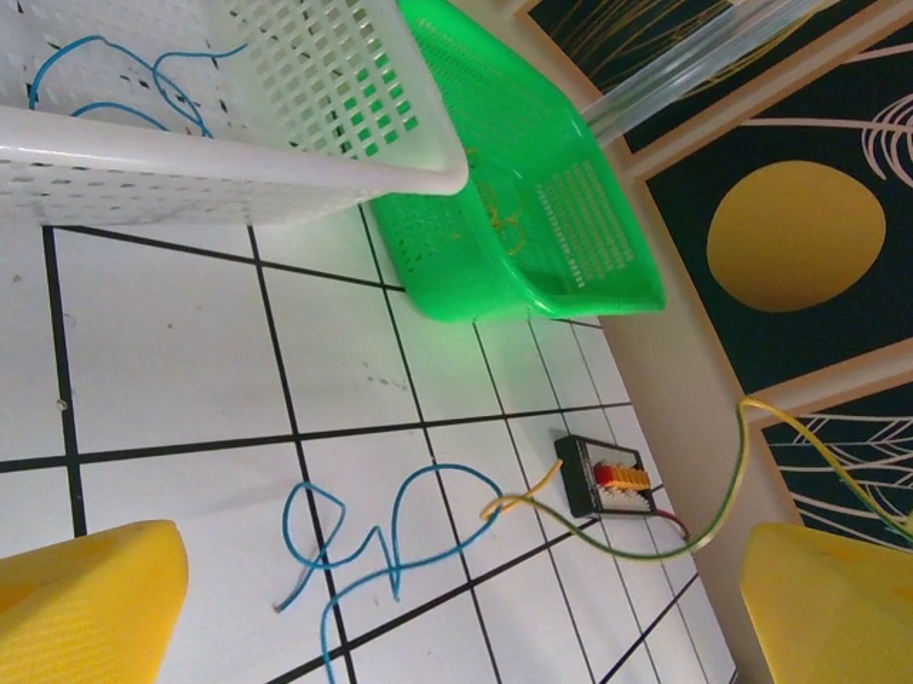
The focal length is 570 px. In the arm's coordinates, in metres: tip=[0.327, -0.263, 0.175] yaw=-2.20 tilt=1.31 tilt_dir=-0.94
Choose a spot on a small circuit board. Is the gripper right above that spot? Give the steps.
Small circuit board: at (607, 480)
Going straight down, the gripper lands at: (60, 673)
Error right in the image ≈ 0.349 m
Error up in the image ≈ 0.190 m
Image right, in the arm's axes = (cos(yaw), sin(yaw)) = (cos(-2.20), sin(-2.20)) = (-0.589, -0.808)
Image up, in the arm's axes = (-sin(yaw), cos(yaw)) = (0.808, -0.589)
Move = error right * image right + error up * image up = 0.349 * (-0.589, -0.808) + 0.190 * (0.808, -0.589) = (-0.052, -0.394) m
Goal = tip + move = (0.327, -0.263) + (-0.052, -0.394) = (0.275, -0.657) m
Length of the move = sqrt((-0.052)^2 + (-0.394)^2) = 0.397 m
Lined up (within 0.02 m)? 0.397 >= 0.02, so no
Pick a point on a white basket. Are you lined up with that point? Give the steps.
White basket: at (331, 81)
Going straight down, the gripper lands at: (60, 673)
Error right in the image ≈ -0.004 m
Error up in the image ≈ 0.300 m
Image right, in the arm's axes = (cos(yaw), sin(yaw)) = (cos(-2.20), sin(-2.20)) = (-0.589, -0.808)
Image up, in the arm's axes = (-sin(yaw), cos(yaw)) = (0.808, -0.589)
Move = error right * image right + error up * image up = -0.004 * (-0.589, -0.808) + 0.300 * (0.808, -0.589) = (0.245, -0.173) m
Goal = tip + move = (0.327, -0.263) + (0.245, -0.173) = (0.572, -0.436) m
Length of the move = sqrt(0.245^2 + (-0.173)^2) = 0.300 m
Lined up (within 0.02 m)? 0.300 >= 0.02, so no
